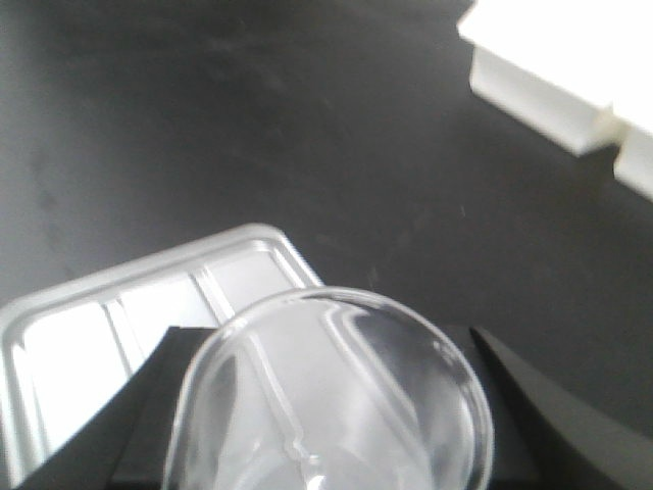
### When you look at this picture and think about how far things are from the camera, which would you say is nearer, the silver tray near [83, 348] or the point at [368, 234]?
silver tray near [83, 348]

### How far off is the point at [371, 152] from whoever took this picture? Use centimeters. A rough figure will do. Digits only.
41

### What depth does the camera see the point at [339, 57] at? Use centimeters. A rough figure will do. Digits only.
54

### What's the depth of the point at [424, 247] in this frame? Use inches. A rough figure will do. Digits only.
13

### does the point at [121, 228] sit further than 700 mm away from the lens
no

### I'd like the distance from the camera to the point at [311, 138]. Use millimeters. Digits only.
413

